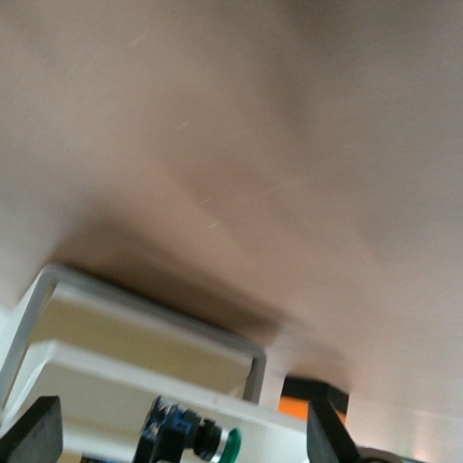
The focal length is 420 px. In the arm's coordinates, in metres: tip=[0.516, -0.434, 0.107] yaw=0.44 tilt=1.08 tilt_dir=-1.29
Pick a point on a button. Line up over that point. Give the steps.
Button: pixel (226, 450)
Where the gripper would land: (248, 186)
Gap right in the image ~ 0.023 m (as if seen from straight overhead; perspective puts the point's pixel left of the landing spot)
Gap up in the image ~ -0.170 m
Image right, in the arm's axes = (cos(yaw), sin(yaw)) = (cos(0.44), sin(0.44)) = (0.905, 0.426)
Image up, in the arm's axes = (-sin(yaw), cos(yaw)) = (-0.426, 0.905)
Move = gap right * image right + gap up * image up = 0.023 * (0.905, 0.426) + (-0.170) * (-0.426, 0.905) = (0.093, -0.144) m
New position = tip + move = (0.516, -0.434) + (0.093, -0.144) = (0.609, -0.578) m
Distance to move = sqrt(0.093**2 + (-0.144)**2) = 0.171 m
Lined up before the move (within 0.02 m)? 0.171 >= 0.02, so no
